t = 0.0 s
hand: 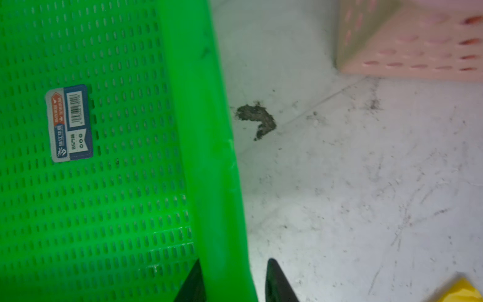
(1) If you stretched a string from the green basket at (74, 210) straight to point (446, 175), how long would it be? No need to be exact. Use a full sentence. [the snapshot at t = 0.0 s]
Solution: distance from the green basket at (74, 210) to point (446, 175) is roughly 273 mm
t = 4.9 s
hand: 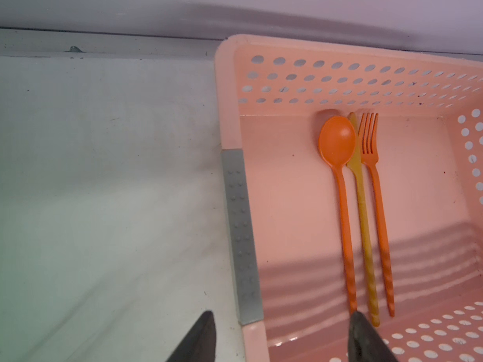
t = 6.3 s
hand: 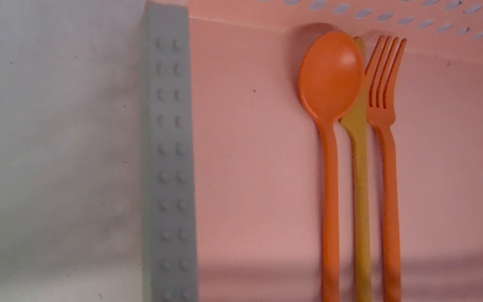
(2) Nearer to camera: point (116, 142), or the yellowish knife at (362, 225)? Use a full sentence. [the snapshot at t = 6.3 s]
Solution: Of point (116, 142) and the yellowish knife at (362, 225), the camera is closer to point (116, 142).
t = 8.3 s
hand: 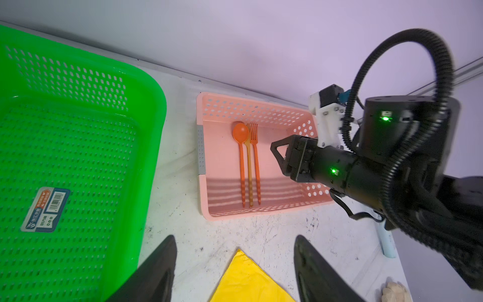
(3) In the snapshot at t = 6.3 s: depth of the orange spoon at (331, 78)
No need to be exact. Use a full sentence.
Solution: The camera is separated from the orange spoon at (331, 78) by 203 mm.
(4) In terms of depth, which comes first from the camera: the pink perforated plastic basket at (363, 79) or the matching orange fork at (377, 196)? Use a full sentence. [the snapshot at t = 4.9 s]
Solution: Looking at the pink perforated plastic basket at (363, 79) and the matching orange fork at (377, 196), what sits nearer the lens is the pink perforated plastic basket.
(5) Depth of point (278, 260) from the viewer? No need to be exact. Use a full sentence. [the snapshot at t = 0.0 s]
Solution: Seen from the camera, point (278, 260) lies at a depth of 157 mm.
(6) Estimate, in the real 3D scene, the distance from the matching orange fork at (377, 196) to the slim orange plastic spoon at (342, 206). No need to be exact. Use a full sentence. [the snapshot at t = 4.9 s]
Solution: From the matching orange fork at (377, 196) to the slim orange plastic spoon at (342, 206) it is 40 mm.
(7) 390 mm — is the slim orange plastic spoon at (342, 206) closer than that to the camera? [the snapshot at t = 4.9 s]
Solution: yes
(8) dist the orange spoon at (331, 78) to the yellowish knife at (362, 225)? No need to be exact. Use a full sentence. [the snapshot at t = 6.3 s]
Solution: The straight-line distance between the orange spoon at (331, 78) and the yellowish knife at (362, 225) is 77 mm.
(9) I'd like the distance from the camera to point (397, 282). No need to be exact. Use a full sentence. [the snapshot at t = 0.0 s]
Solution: The estimated depth of point (397, 282) from the camera is 153 mm.
